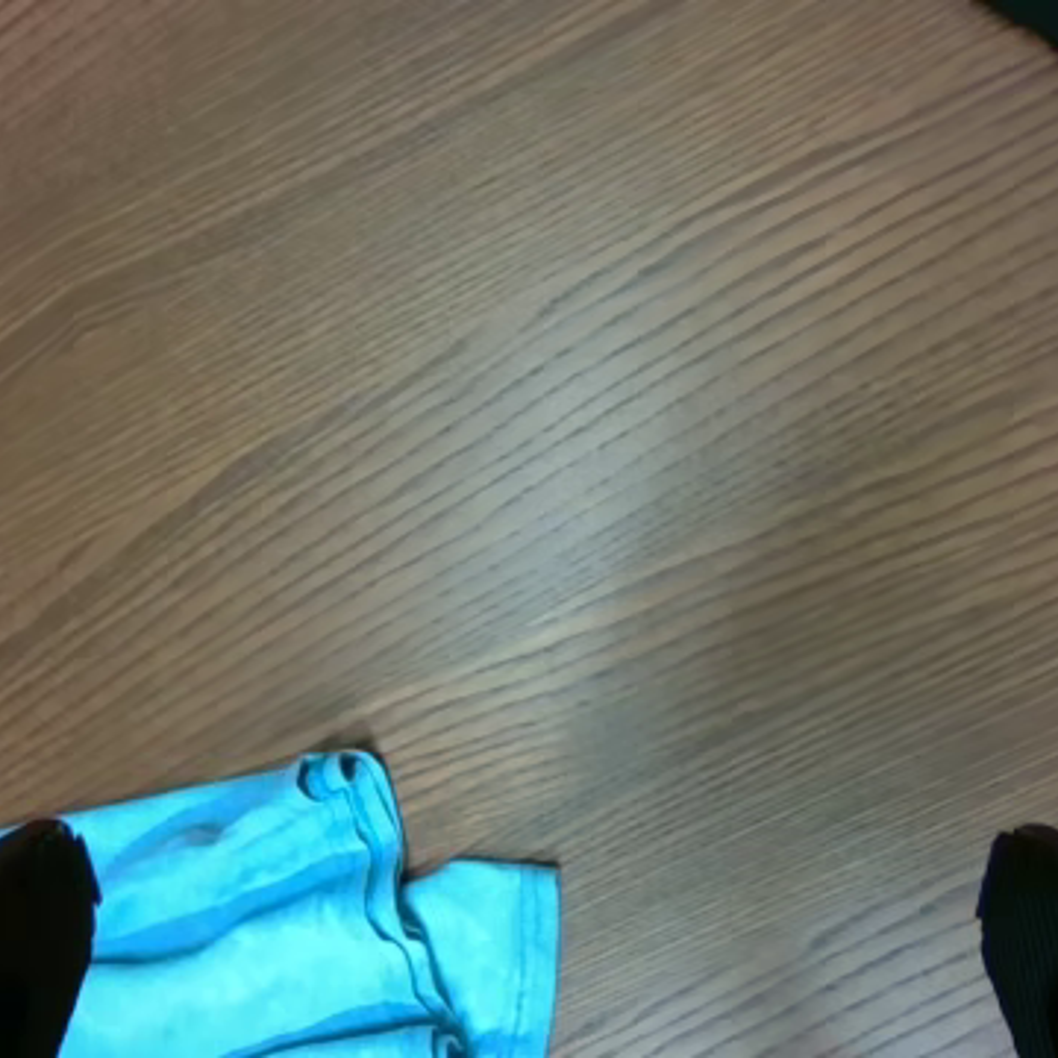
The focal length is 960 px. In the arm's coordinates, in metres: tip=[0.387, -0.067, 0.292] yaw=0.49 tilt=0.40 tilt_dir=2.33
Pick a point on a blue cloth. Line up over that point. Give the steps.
Blue cloth: at (271, 953)
Where the gripper would land: (620, 575)
Error right in the picture ≈ -0.147 m
Error up in the picture ≈ -0.164 m
Picture right, in the arm's axes = (cos(yaw), sin(yaw)) = (cos(0.49), sin(0.49)) = (0.882, 0.471)
Picture up, in the arm's axes = (-sin(yaw), cos(yaw)) = (-0.471, 0.882)
Move = error right · picture right + error up · picture up = -0.147 · (0.882, 0.471) + (-0.164) · (-0.471, 0.882) = (-0.052, -0.214) m
Target = tip + move = (0.387, -0.067) + (-0.052, -0.214) = (0.335, -0.281) m
Length of the move = √((-0.052)² + (-0.214)²) = 0.220 m
Lined up to begin with (within 0.02 m)? 0.220 ≥ 0.02, so no
